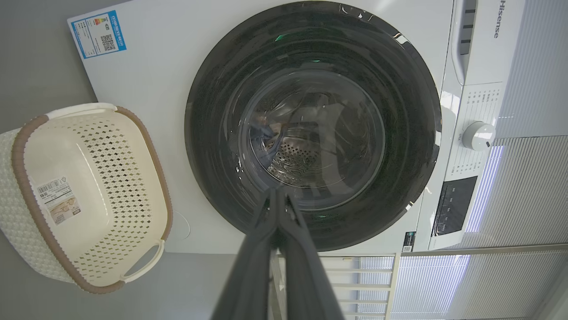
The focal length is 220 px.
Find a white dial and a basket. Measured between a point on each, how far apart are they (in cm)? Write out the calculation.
White dial: pixel (478, 137), depth ≈ 38.3 cm
Basket: pixel (85, 206), depth ≈ 42.0 cm
Gap in the image plane ≈ 76.3 cm
Depth gap = 42.0 - 38.3 = 3.7 cm
Straight-line distance = sqrt(gap in the image plane^2 + depth gap^2) = sqrt(76.3^2 + 3.7^2) = 76.4 cm
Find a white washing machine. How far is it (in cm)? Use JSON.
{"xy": [285, 92], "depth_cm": 40.9}
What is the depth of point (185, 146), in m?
0.455
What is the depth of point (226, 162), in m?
0.431
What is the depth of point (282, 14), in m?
0.317
